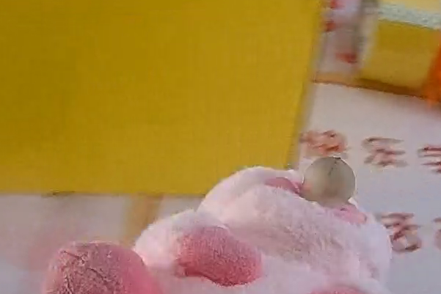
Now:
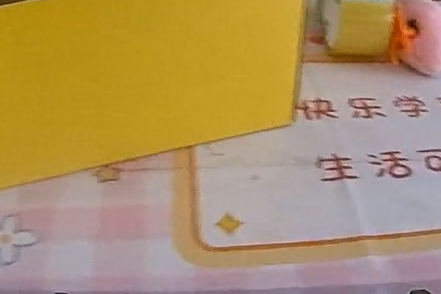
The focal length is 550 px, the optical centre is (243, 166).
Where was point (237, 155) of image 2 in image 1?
hidden
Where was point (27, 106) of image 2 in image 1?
out of view
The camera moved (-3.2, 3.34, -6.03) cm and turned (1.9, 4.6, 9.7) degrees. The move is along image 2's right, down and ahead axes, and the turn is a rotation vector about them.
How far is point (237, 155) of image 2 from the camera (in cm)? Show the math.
In image 1: hidden, so can't triangulate
Depth ≈ 34.7 cm
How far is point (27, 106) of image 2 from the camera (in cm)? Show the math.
In image 1: out of view, so can't triangulate
Depth ≈ 28.6 cm
